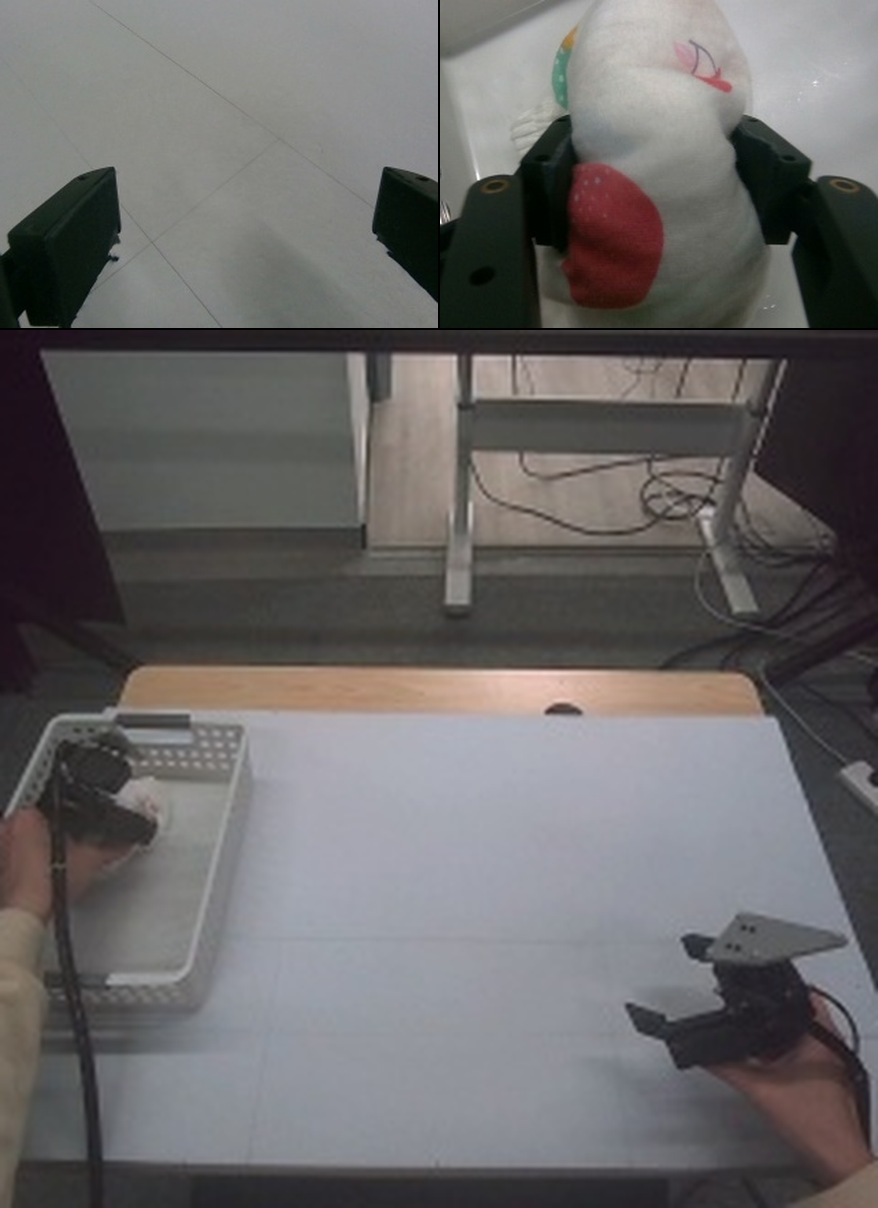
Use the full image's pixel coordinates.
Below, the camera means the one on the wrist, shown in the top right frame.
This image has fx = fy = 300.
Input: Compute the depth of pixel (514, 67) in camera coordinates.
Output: The camera is 12.0cm from pixel (514, 67).
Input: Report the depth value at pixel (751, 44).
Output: The camera is 11.1cm from pixel (751, 44).
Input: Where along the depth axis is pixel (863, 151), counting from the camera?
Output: About 10.8cm from the camera.
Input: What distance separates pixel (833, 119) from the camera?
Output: Roughly 10.9cm.
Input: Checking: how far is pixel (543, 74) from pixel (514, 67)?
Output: The distance is about 1.3cm.
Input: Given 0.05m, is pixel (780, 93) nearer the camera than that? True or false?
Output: false
